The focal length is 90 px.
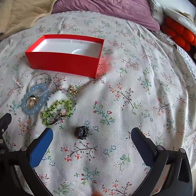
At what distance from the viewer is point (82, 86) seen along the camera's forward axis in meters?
0.198

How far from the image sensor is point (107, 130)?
16.3 centimetres

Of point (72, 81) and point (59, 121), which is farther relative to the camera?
point (72, 81)

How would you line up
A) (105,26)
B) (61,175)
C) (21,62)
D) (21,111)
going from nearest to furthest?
(61,175) < (21,111) < (21,62) < (105,26)

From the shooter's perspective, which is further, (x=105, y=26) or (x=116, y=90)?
(x=105, y=26)

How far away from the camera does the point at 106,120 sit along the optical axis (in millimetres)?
172

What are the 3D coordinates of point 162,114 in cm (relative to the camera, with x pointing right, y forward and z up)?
(16.6, 19.4, -3.9)

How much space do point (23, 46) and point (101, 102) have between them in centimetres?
37.1

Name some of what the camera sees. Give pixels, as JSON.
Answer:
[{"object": "silver bead bracelet", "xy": [41, 81]}, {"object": "blue bead bracelet", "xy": [25, 108]}, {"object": "green bead bracelet", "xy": [56, 110]}, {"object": "gold pendant chain", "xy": [74, 90]}, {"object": "purple pillow", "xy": [110, 10]}]

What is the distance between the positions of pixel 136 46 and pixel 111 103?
0.285 metres

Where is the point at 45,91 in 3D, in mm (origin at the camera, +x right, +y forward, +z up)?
(-111, 177, 16)

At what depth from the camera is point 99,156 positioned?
13.9 centimetres

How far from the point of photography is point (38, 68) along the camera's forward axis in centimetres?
19.9

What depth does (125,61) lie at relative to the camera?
257 millimetres

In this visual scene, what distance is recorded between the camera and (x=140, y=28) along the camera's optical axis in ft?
1.235

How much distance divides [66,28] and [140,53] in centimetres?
32.0

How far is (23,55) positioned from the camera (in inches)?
8.23

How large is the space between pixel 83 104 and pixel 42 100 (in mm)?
87
